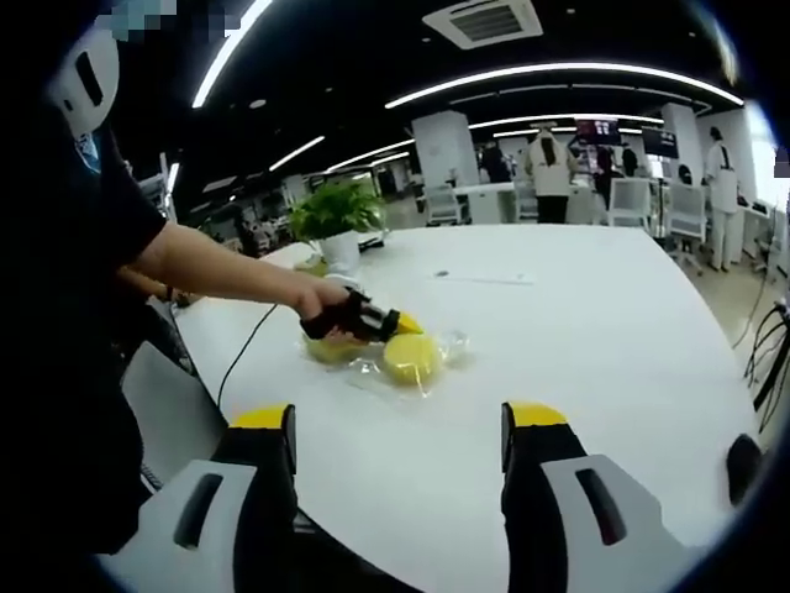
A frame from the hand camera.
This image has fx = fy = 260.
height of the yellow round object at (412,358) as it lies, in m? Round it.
0.04 m
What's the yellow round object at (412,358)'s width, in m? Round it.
0.08 m
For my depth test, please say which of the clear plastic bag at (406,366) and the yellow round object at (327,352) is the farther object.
the yellow round object
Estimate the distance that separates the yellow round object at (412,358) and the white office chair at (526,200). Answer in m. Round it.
3.03 m
